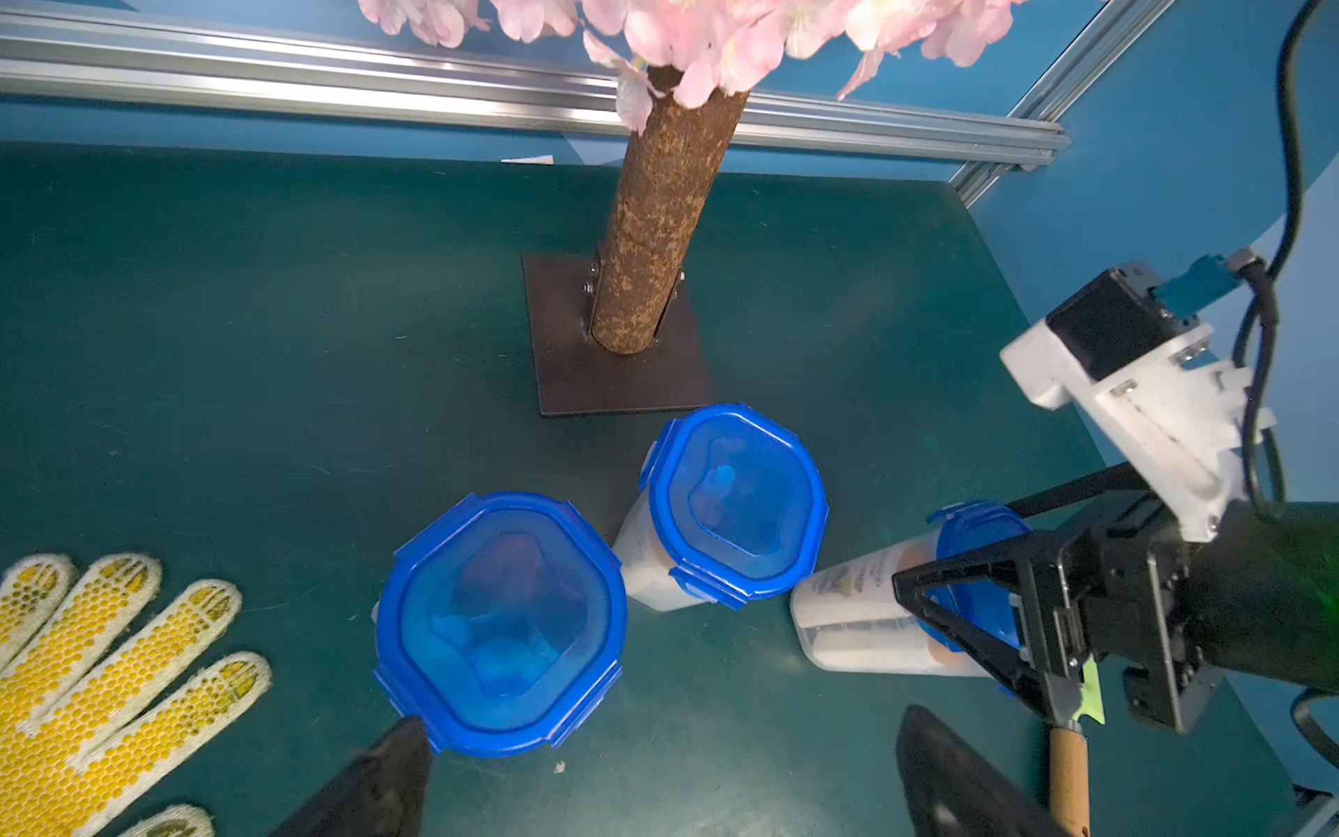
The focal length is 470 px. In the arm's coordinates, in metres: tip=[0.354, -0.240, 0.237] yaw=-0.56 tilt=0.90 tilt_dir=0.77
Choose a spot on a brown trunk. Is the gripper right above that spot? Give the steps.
Brown trunk: at (671, 164)
Where the gripper would land: (593, 699)
Error right in the picture ≈ 0.022 m
Error up in the picture ≈ 0.228 m
Picture right, in the arm's axes = (cos(yaw), sin(yaw)) = (cos(-0.56), sin(-0.56)) = (0.847, -0.531)
Picture up, in the arm's axes = (-sin(yaw), cos(yaw)) = (0.531, 0.847)
Move = error right × picture right + error up × picture up = 0.022 × (0.847, -0.531) + 0.228 × (0.531, 0.847) = (0.140, 0.181) m
New position = tip + move = (0.354, -0.240) + (0.140, 0.181) = (0.494, -0.059) m
Distance to move = √(0.140² + 0.181²) = 0.229 m
Lined up (within 0.02 m)? 0.229 ≥ 0.02, so no
